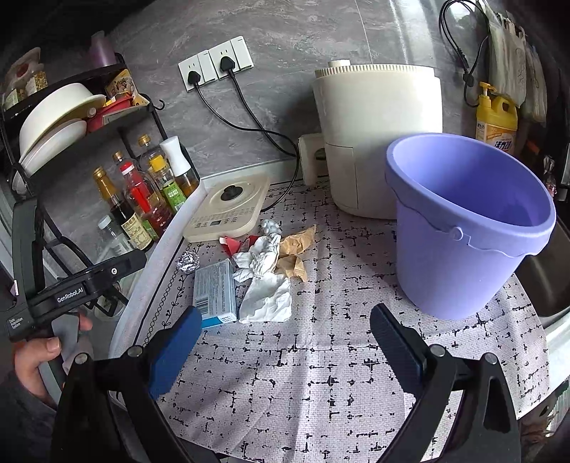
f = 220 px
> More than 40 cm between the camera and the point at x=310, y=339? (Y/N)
N
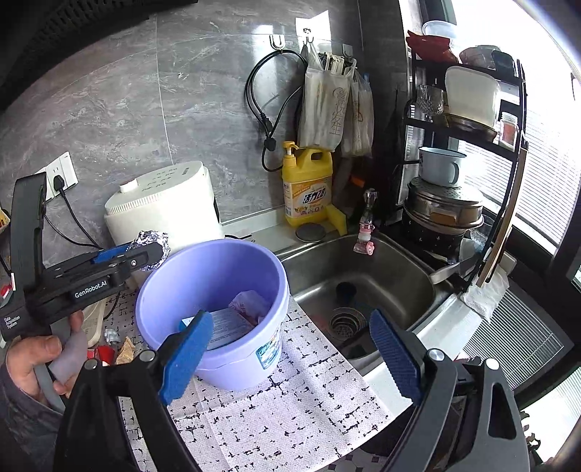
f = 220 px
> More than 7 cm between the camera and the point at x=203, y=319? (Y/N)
Y
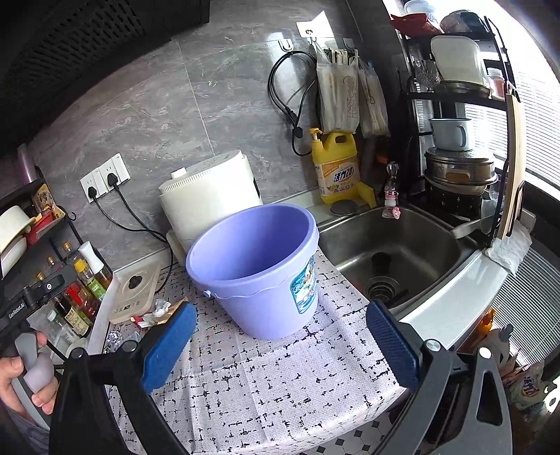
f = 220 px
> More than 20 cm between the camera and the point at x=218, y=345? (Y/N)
Y
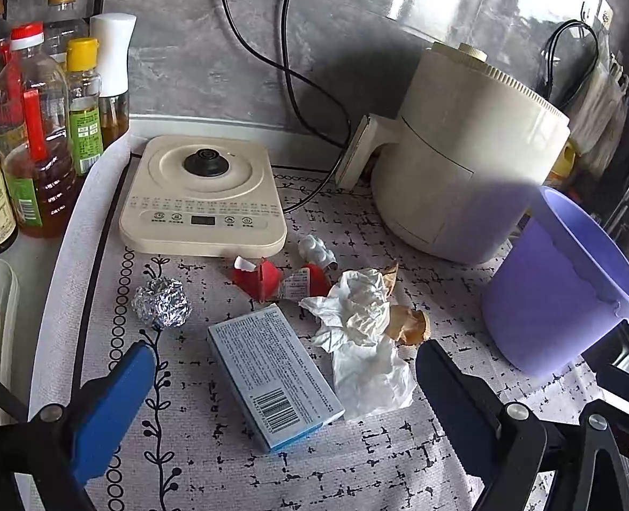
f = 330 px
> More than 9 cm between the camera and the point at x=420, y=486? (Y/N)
Y
